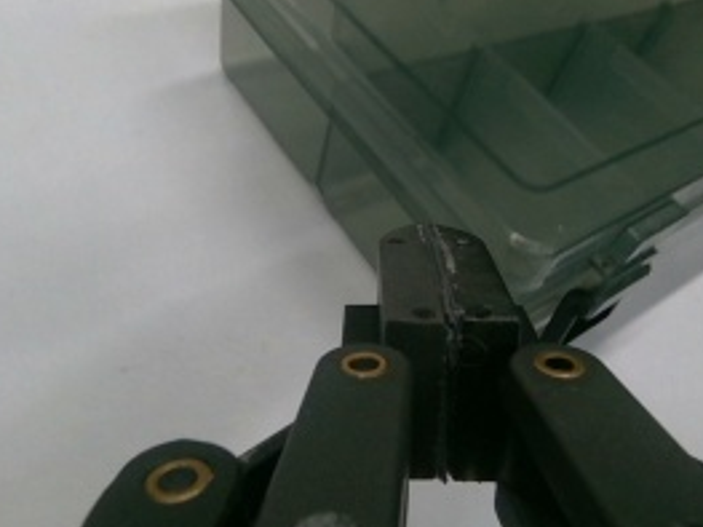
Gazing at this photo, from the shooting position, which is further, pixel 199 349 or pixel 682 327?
pixel 682 327

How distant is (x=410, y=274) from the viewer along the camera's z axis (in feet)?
0.290

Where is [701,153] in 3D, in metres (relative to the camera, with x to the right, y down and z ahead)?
(0.090, -0.028, 0.146)

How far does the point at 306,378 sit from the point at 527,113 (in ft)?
0.289

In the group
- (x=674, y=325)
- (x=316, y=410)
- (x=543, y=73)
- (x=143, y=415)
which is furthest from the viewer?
(x=543, y=73)

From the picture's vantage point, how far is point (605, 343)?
0.161 meters

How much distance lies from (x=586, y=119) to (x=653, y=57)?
0.052 metres

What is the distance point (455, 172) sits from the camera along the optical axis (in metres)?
0.122

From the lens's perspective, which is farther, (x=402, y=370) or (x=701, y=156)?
(x=701, y=156)

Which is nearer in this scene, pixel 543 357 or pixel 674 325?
pixel 543 357

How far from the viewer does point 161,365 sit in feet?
0.431

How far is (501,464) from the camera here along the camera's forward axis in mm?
78

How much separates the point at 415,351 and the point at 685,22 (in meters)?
0.197

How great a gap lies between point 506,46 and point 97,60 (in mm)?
127

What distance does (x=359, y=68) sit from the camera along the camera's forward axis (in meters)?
0.135

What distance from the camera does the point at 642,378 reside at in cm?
15.7

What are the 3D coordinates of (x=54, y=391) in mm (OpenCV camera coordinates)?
(-62, 27, 123)

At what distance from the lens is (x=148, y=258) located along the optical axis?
14.7 centimetres

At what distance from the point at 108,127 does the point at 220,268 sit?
0.193 ft

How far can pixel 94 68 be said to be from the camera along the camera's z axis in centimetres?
18.2

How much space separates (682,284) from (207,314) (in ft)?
0.479

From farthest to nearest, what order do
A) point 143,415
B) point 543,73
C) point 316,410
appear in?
point 543,73, point 143,415, point 316,410

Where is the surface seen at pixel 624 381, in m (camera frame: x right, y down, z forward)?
(0.074, 0.032, 0.155)
